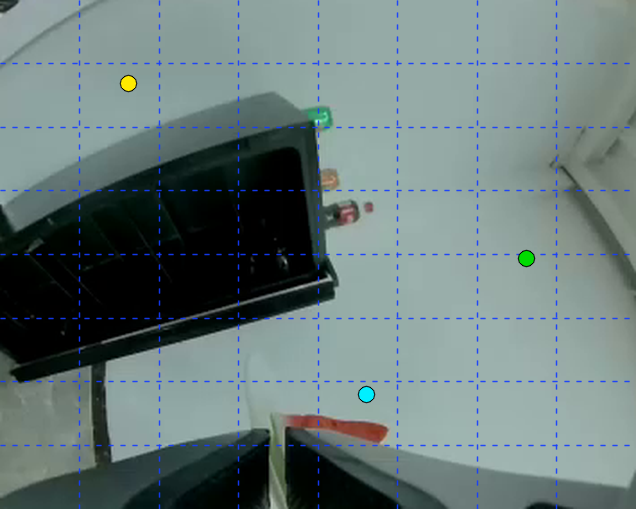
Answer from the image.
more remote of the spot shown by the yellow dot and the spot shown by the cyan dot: The spot shown by the cyan dot.
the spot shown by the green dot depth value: 119.1 centimetres.
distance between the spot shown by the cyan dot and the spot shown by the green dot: 101.9 centimetres.
